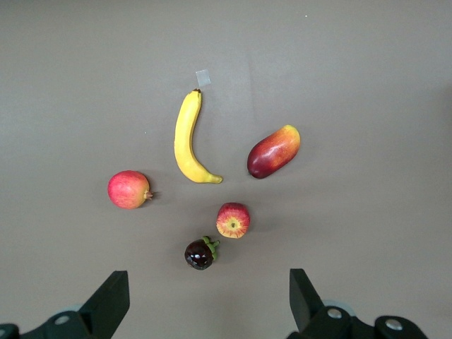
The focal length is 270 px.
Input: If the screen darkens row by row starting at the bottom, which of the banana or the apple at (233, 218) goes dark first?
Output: The apple
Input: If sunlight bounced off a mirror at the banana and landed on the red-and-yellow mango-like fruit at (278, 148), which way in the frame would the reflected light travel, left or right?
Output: Right
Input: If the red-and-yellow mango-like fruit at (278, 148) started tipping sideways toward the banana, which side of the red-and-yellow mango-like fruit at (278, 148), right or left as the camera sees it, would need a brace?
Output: Left
